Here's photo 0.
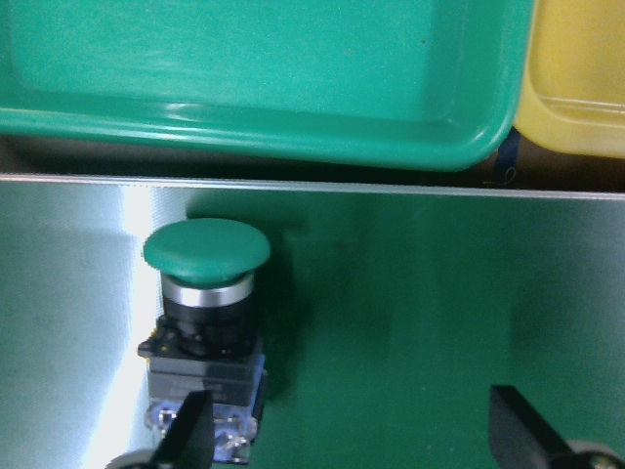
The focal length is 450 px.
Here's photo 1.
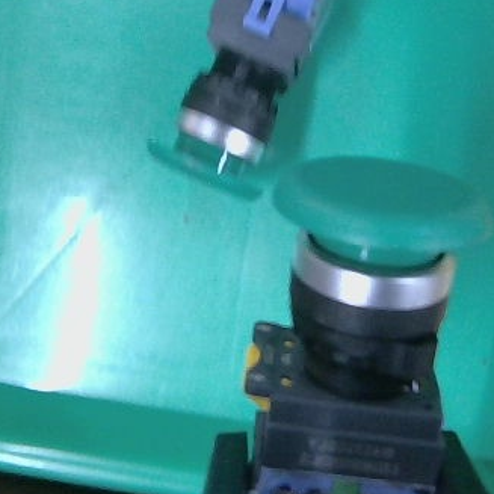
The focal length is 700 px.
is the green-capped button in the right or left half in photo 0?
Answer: left
